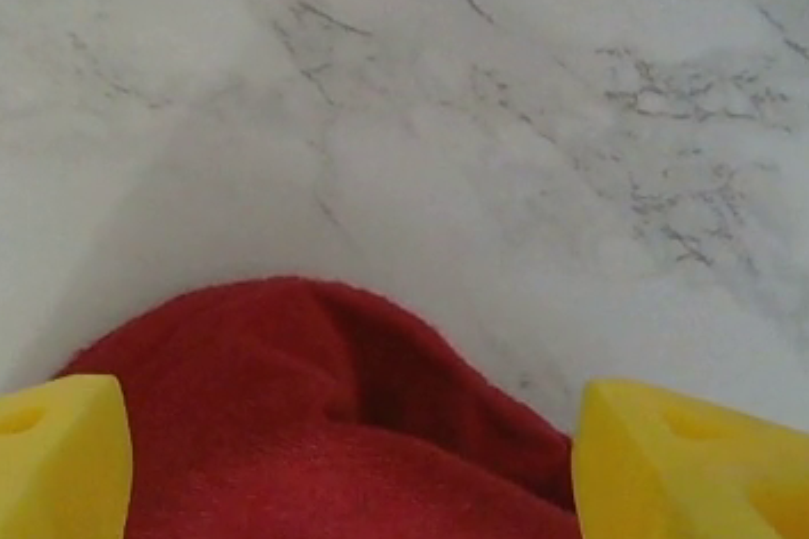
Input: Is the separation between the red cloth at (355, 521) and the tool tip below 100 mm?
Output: Yep
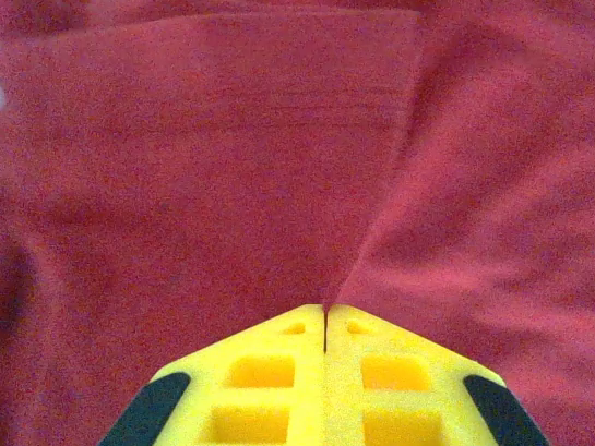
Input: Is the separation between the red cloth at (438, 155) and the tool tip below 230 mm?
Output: Yep
